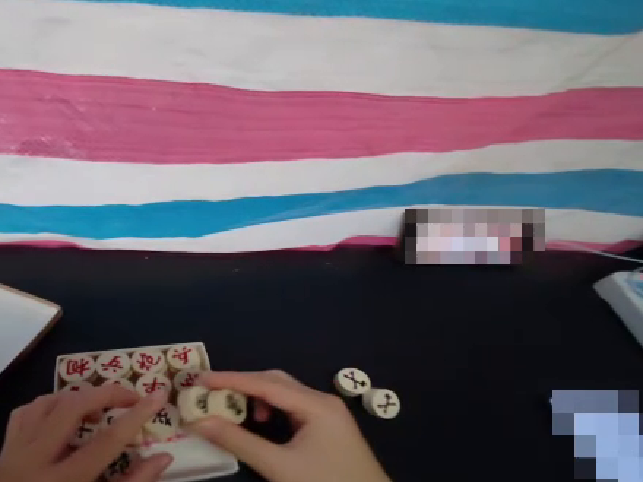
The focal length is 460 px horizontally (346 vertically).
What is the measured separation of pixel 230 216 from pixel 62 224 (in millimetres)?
146

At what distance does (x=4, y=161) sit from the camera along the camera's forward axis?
26.0 centimetres

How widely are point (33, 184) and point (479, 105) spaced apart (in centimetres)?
31.4

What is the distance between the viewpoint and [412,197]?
0.510 m

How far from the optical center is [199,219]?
0.387m

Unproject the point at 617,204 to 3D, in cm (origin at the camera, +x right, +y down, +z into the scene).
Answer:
(30.4, -5.7, 61.5)

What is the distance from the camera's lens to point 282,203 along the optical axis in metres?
0.421

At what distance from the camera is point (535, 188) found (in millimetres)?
550

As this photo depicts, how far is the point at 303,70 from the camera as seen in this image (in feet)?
0.869

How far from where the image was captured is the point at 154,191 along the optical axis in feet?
1.041

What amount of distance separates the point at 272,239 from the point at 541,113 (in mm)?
265

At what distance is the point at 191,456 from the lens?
32.9 centimetres

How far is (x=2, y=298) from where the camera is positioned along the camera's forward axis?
1.114ft

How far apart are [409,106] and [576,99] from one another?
5.37 inches

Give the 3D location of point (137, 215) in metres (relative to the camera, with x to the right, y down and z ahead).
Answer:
(-0.143, -0.026, 0.344)

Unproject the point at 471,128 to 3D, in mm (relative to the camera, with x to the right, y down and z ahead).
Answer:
(105, -111, 380)

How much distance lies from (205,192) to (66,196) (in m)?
0.104
